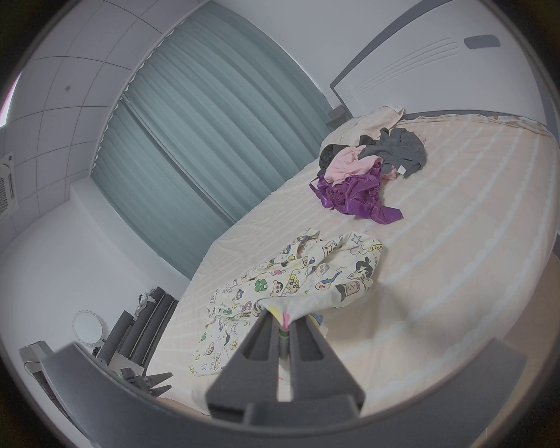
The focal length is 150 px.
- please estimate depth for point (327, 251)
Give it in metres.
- Its depth is about 0.343 m.
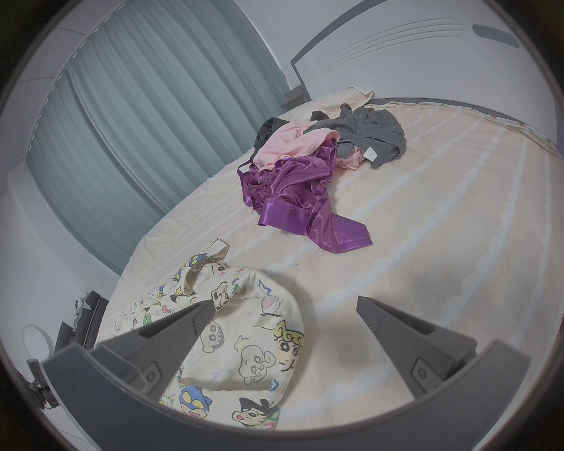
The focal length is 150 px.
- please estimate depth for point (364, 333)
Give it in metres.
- Its depth is about 0.101 m.
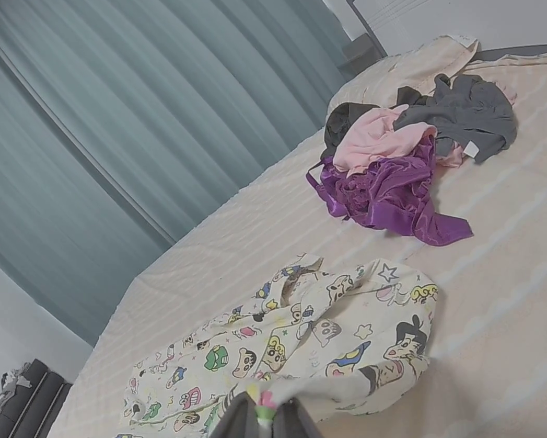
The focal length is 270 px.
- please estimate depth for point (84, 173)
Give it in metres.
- Its depth is about 1.604 m.
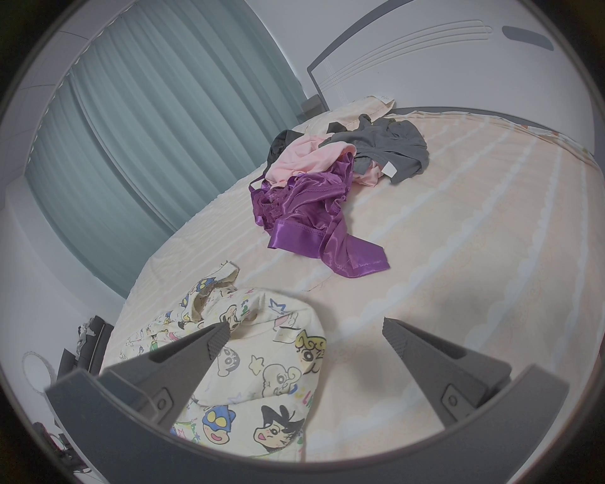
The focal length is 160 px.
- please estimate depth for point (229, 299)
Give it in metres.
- Its depth is about 0.203 m.
